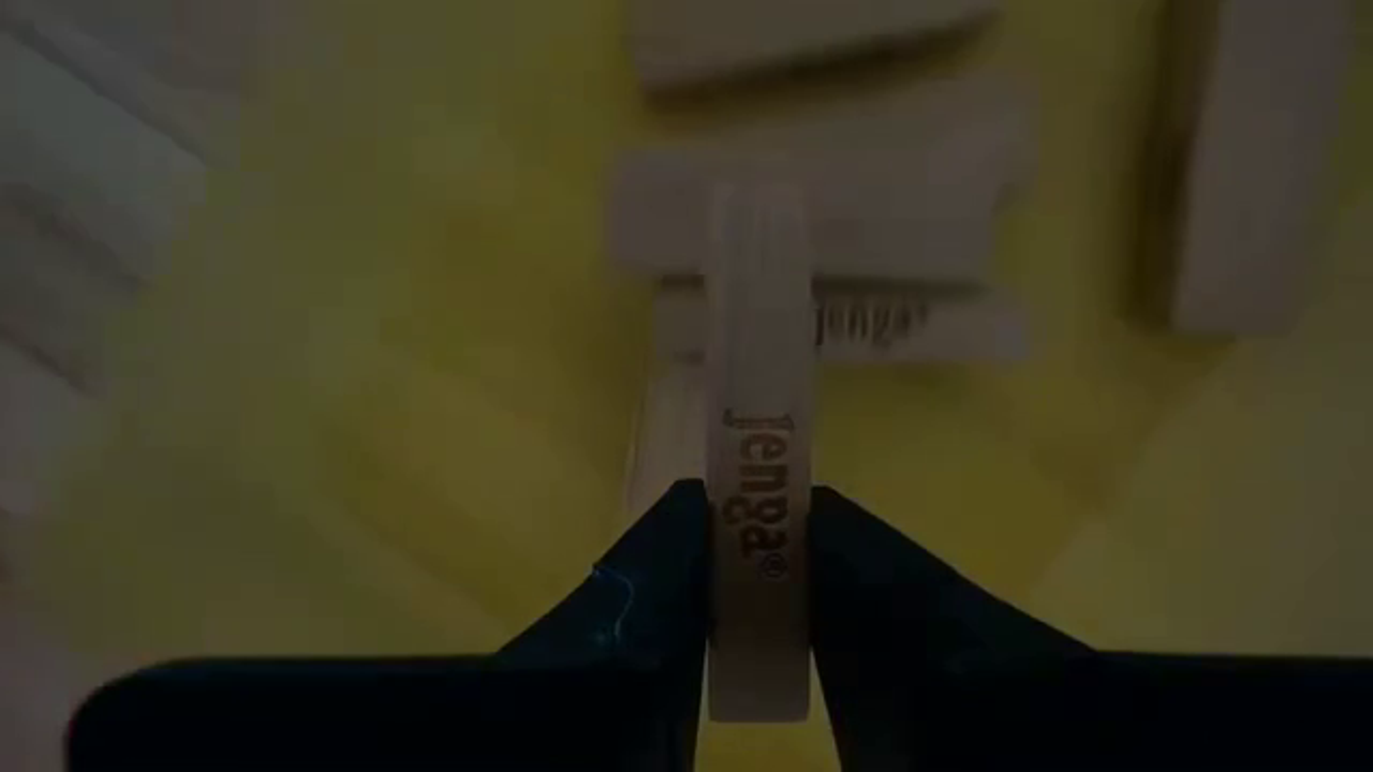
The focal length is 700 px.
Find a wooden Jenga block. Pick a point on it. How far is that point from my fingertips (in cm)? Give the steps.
Where the fingertips would meet: at (760, 507), depth ~ 10.9 cm
Wooden Jenga block: at (756, 535), depth ~ 9.8 cm
Ahead = object depth - fingertip depth = 9.8 - 10.9 = -1.1 cm
Right of the fingertips ~ -0.2 cm
Down from the fingertips ~ 0.2 cm
Distance = sqrt(ahead**2 + right**2 + down**2) = sqrt((-1.1)**2 + (-0.2)**2 + 0.2**2) = 1.1 cm
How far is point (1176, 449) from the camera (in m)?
0.163
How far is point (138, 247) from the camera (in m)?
0.178
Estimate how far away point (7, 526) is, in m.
0.191
